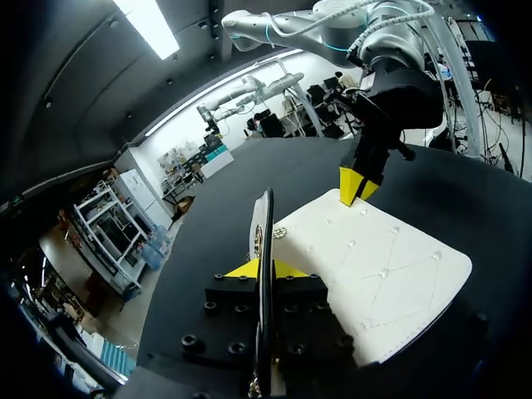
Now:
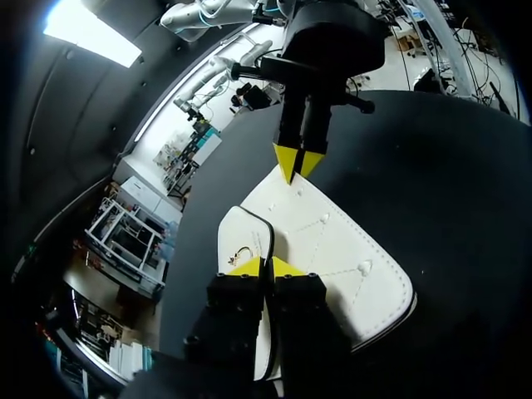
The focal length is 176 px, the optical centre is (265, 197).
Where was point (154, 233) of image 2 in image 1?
[140, 232]
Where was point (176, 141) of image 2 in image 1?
[184, 148]
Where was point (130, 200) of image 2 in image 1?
[125, 192]
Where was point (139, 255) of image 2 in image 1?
[120, 248]
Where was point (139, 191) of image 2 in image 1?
[136, 186]
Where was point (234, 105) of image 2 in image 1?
[249, 128]
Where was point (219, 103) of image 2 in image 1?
[237, 122]
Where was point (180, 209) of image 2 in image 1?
[171, 215]
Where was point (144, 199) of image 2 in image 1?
[139, 195]
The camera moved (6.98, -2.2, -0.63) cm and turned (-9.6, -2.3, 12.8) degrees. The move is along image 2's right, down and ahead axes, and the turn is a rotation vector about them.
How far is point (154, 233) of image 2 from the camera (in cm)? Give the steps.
In image 1: (140, 232)
Lens distortion: too large to triangulate
Estimated depth ≈ 331.4 cm
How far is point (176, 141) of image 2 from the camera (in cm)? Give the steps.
In image 1: (184, 148)
Lens distortion: too large to triangulate
Estimated depth ≈ 472.8 cm
